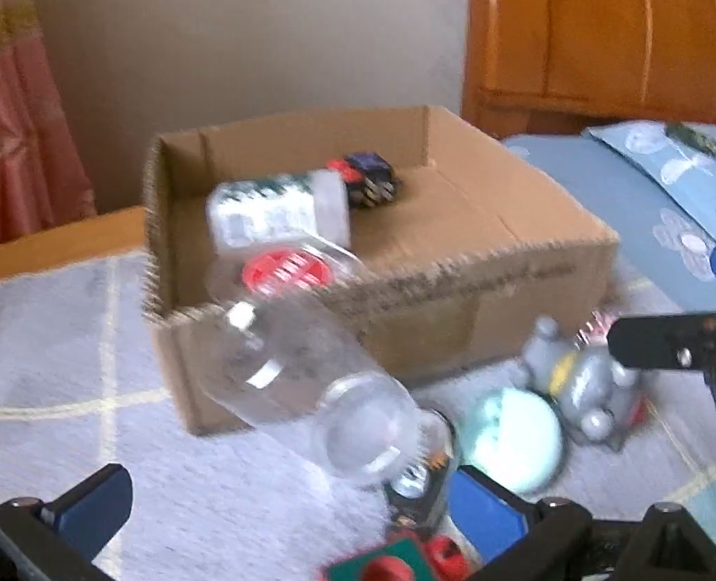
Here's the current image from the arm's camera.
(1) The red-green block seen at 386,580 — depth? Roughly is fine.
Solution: 0.15 m.
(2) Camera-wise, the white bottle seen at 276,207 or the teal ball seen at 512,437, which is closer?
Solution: The teal ball.
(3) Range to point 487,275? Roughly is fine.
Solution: 0.24 m.
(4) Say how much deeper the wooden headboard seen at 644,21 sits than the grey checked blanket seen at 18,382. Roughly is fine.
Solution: 0.54 m.
